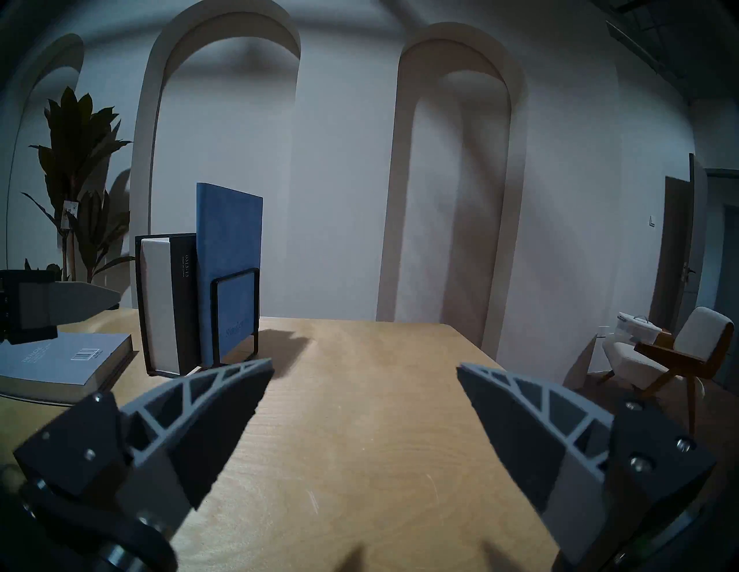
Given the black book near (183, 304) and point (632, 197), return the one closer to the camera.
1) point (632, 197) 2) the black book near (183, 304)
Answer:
2
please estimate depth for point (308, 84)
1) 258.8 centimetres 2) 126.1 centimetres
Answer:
2
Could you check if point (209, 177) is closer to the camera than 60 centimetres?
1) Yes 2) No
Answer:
2
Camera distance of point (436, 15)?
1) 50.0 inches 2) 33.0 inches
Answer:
1
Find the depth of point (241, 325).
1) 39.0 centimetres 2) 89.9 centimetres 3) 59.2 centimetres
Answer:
1
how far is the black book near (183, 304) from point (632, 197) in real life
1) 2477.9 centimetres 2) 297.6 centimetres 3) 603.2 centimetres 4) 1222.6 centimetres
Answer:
2
